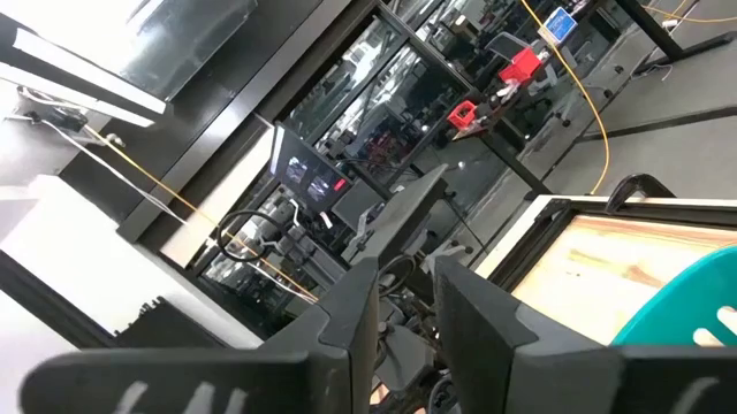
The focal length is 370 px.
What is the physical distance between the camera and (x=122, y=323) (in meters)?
3.09

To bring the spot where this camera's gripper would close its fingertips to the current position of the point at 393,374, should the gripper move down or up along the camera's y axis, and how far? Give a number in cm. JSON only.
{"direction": "down", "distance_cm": 16.1}

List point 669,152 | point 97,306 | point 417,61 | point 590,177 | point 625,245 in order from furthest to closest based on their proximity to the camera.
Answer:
point 417,61 → point 97,306 → point 590,177 → point 669,152 → point 625,245

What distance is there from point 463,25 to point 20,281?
381.8 centimetres

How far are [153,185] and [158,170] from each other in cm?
13.6

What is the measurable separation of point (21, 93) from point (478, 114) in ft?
9.78

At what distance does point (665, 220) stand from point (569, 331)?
55.9 centimetres

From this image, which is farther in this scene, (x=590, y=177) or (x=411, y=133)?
(x=411, y=133)

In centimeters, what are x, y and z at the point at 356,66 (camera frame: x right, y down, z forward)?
(-18.4, -135.0, 357.2)

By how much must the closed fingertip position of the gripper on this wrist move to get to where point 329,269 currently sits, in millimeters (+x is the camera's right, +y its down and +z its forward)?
(-74, 68, 410)

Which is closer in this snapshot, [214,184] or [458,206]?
[214,184]

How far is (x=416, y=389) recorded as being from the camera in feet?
1.33

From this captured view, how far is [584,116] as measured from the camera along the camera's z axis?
10.566 ft

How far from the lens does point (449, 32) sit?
141.48 inches

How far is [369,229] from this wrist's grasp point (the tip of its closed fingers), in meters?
1.45

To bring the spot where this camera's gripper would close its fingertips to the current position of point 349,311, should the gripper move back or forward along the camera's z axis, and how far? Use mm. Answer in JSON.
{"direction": "back", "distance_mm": 38}

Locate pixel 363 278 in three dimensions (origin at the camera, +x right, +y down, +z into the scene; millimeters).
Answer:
(-3, 17, 89)

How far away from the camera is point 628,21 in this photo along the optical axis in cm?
357.8

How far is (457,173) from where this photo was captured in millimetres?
3665

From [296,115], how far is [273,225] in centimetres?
311.8

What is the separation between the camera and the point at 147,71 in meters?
2.74

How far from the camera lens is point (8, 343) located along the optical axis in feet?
8.56

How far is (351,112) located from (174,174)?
1.69m

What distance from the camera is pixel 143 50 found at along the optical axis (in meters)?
2.54

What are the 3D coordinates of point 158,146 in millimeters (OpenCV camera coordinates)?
(-1890, -527, 3229)

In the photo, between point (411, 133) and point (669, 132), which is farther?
point (411, 133)

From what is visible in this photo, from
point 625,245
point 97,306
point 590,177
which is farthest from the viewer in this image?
point 97,306
